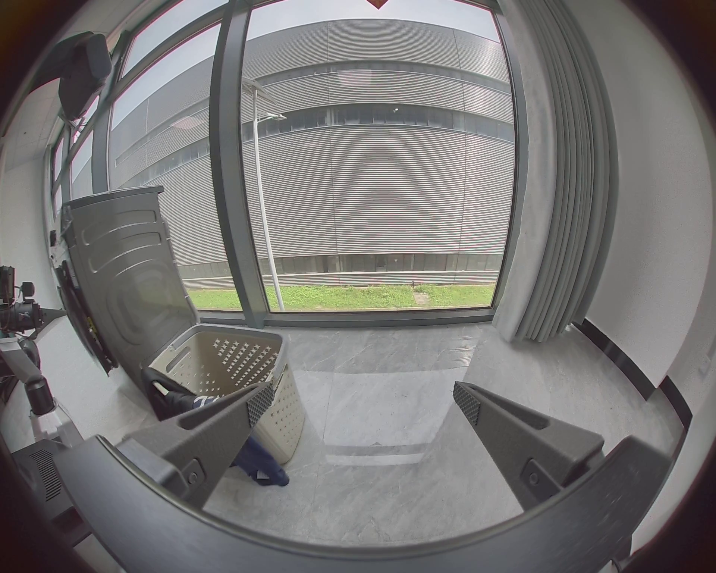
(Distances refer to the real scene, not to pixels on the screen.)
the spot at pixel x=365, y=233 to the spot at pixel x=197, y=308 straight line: 1.31 m
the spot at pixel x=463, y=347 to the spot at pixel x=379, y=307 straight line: 0.51 m
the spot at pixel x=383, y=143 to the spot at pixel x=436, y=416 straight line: 1.14 m
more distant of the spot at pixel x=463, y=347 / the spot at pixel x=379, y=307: the spot at pixel x=379, y=307
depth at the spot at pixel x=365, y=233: 0.96 m
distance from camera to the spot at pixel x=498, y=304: 1.06 m
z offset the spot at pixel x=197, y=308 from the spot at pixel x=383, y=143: 0.41 m
